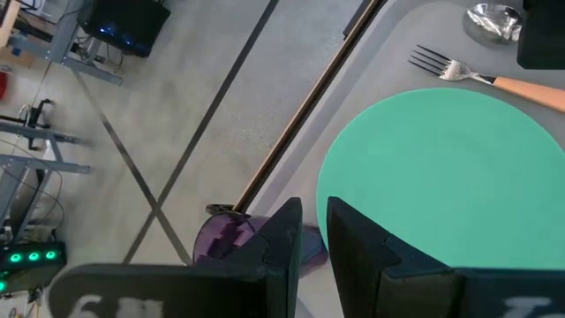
How big is the gap between the gripper tips and the fork located at 448,69? (Unit: millimetres) Number only.
313

